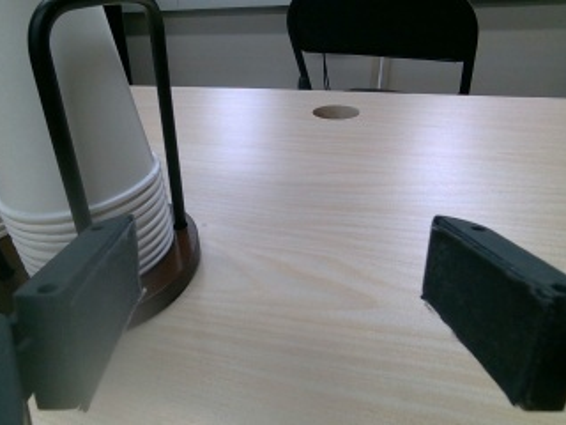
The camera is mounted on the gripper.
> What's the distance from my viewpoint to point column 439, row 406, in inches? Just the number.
5.5
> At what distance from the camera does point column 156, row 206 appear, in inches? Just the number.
7.0
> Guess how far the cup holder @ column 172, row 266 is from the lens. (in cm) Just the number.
18.5
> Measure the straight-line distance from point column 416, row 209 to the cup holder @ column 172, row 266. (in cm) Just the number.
15.5
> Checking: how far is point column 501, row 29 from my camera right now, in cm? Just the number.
129.2
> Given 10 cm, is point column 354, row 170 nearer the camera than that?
No
